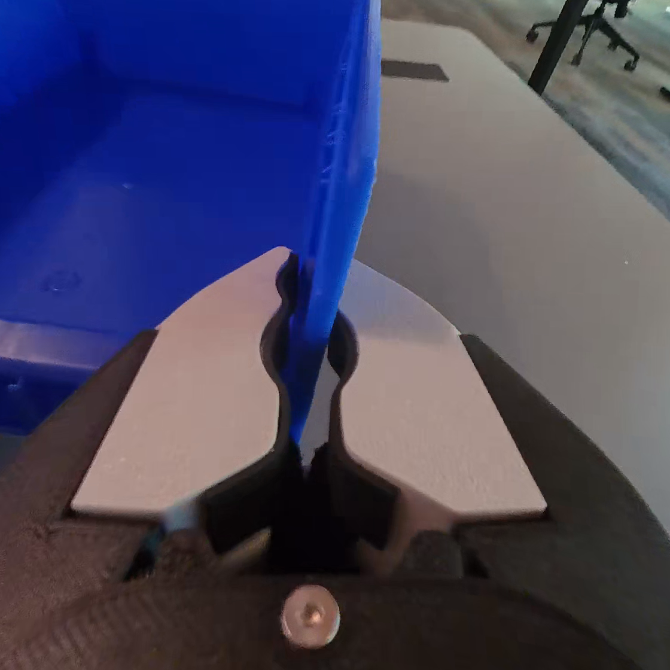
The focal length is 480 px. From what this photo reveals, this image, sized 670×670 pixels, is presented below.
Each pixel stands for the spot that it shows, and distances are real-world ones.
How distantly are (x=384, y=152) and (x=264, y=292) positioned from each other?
0.30m

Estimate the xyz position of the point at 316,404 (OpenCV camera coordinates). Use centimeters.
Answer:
(-0.9, 2.8, 21.4)

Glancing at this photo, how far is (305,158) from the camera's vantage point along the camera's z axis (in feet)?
0.93

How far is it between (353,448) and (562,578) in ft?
0.10

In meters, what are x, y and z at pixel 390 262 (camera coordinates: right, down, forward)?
(0.031, -0.045, 0.284)

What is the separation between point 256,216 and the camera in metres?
0.24

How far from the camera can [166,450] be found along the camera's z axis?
0.07 metres

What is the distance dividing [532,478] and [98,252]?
0.647 feet

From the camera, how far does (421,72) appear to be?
49.0cm

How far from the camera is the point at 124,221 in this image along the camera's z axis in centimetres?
22.1

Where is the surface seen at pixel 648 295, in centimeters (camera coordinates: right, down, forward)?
(19.4, -2.7, 31.2)

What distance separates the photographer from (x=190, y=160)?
0.26 metres

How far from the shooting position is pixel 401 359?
0.09 meters

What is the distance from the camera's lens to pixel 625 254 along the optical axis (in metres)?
0.34

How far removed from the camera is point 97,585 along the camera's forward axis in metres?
0.06
